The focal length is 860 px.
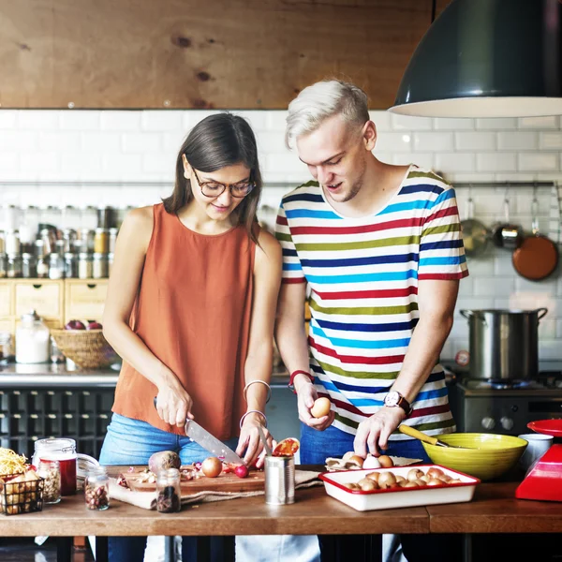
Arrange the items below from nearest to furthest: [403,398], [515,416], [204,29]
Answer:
[403,398] < [515,416] < [204,29]

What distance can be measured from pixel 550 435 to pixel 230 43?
3572 mm

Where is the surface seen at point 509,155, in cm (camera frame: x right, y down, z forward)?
(142, -78, 534)

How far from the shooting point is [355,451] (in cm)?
253

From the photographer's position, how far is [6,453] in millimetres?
2283

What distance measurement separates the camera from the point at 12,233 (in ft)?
17.3

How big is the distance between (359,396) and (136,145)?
3.06 m

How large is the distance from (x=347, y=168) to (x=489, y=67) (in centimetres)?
61

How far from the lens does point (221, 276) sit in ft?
9.20

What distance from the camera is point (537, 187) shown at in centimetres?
535

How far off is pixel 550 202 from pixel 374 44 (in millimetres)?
1482

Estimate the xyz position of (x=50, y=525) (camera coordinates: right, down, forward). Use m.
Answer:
(-0.56, 0.59, 2.07)

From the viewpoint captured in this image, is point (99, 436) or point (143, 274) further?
point (99, 436)

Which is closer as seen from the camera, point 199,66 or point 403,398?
point 403,398

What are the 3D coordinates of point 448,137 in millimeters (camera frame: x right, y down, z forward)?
(1038, -893, 5309)

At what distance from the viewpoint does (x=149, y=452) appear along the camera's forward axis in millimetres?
2658

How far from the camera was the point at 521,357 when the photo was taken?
15.0 feet

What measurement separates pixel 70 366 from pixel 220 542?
2.63 meters

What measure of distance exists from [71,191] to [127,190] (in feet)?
1.16

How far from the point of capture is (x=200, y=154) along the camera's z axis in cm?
271

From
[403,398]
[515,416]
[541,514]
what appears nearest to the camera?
[541,514]

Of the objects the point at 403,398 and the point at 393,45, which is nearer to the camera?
the point at 403,398

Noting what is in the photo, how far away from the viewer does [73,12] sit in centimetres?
529
